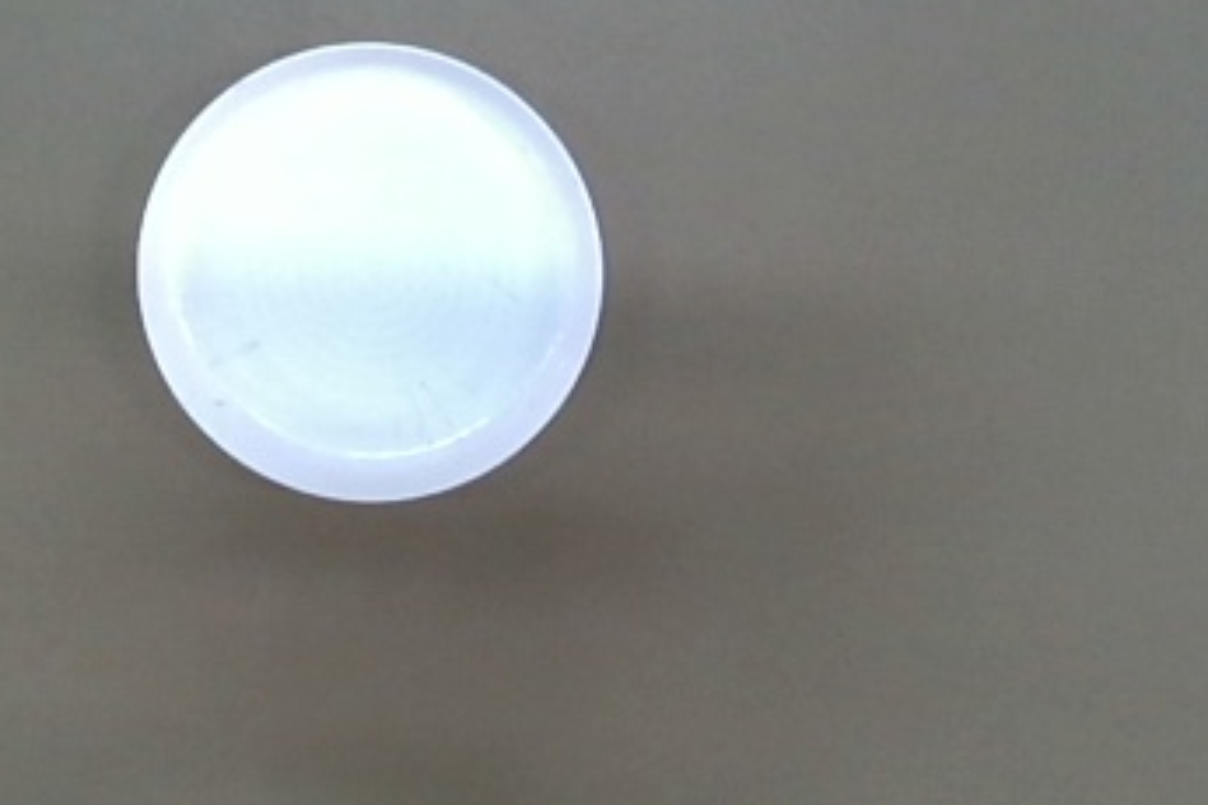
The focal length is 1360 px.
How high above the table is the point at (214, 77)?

About 0.0 cm.

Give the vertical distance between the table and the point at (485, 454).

About 1.6 cm.

